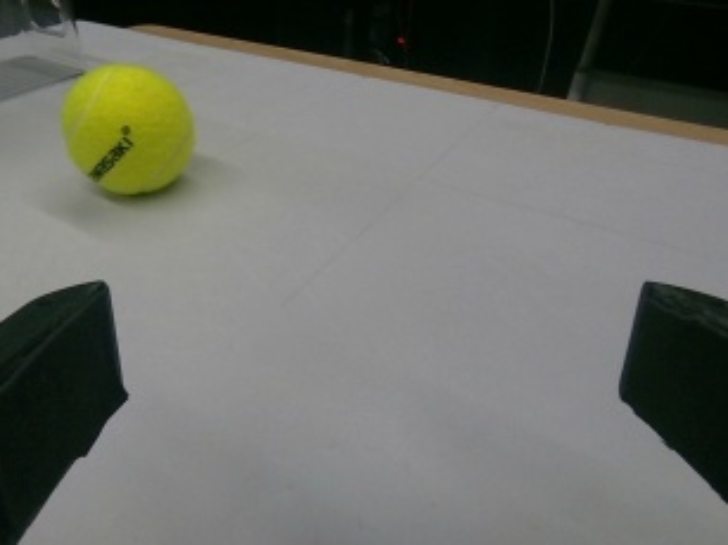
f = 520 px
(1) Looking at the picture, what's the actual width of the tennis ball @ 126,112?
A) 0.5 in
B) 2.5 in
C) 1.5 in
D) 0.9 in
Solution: B
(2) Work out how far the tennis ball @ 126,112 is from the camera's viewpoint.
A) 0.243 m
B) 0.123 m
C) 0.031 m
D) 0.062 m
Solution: A
